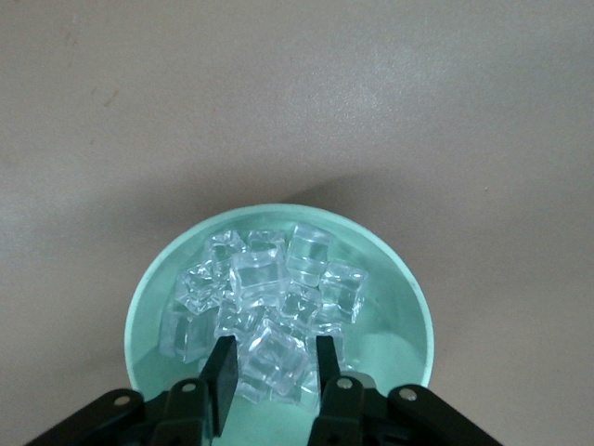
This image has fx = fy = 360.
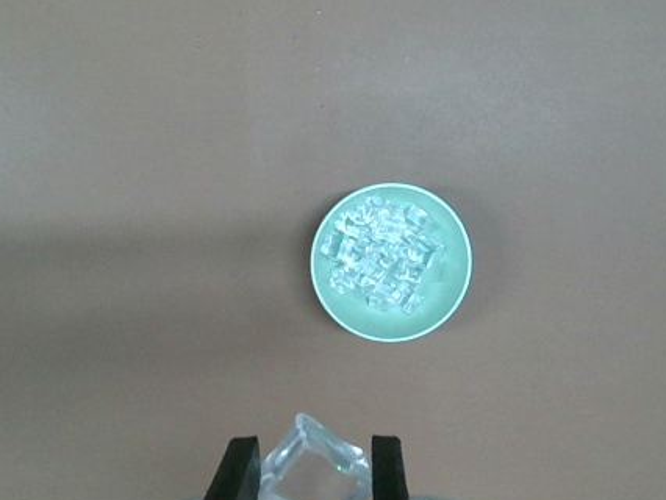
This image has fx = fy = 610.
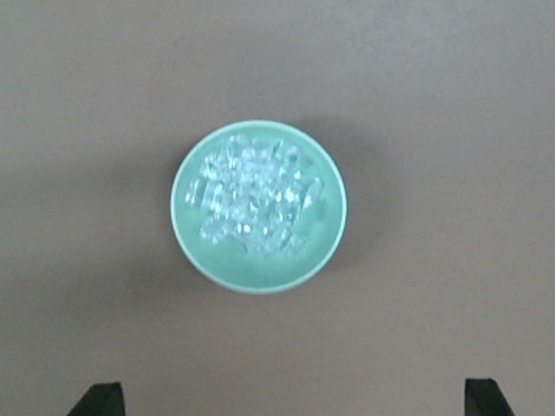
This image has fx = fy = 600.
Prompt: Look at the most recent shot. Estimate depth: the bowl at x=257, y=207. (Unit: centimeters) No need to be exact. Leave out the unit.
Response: 50

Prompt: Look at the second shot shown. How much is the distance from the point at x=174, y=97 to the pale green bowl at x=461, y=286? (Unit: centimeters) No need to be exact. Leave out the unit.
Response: 30

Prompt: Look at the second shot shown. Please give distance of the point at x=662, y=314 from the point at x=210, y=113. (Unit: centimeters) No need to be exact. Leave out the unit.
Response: 46

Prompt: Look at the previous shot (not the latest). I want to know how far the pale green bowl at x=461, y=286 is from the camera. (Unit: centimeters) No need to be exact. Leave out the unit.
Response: 51

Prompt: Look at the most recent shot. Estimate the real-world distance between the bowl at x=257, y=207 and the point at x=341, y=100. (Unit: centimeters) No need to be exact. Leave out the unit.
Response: 11

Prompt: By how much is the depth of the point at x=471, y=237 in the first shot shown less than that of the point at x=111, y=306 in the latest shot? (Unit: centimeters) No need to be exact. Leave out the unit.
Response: 35

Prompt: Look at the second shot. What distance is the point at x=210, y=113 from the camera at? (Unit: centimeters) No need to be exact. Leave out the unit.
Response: 54

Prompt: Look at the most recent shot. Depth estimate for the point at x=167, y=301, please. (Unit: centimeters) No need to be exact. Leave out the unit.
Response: 54

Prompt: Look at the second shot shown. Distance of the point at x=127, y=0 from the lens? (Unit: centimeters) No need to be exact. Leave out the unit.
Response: 53

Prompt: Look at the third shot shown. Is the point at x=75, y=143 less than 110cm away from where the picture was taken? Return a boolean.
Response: true

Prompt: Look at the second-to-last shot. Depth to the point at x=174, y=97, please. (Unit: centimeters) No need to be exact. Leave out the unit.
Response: 54

